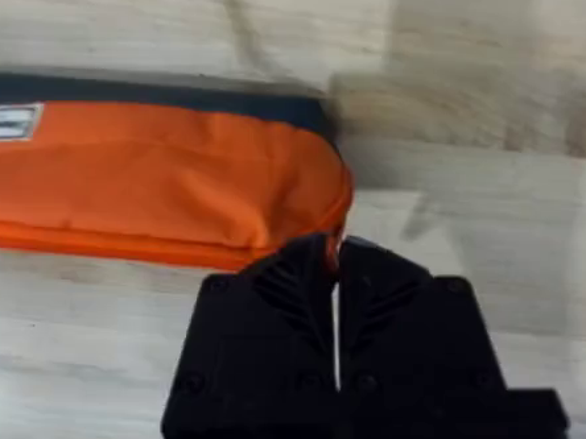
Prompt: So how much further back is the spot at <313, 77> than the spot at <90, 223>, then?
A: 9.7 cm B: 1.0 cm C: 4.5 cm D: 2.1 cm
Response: C

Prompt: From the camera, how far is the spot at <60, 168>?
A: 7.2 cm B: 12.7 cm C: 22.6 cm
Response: C

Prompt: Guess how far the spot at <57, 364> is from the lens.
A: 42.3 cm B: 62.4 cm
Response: A

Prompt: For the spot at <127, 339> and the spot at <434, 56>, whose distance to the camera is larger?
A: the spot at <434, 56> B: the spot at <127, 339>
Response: B

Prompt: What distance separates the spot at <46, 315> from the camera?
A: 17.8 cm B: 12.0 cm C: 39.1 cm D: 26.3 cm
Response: C

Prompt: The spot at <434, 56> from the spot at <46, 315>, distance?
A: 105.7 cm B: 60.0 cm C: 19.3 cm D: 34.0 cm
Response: D

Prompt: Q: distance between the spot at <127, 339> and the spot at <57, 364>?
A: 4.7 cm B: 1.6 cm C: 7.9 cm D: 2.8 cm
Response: C

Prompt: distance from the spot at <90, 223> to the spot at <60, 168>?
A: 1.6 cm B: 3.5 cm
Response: B

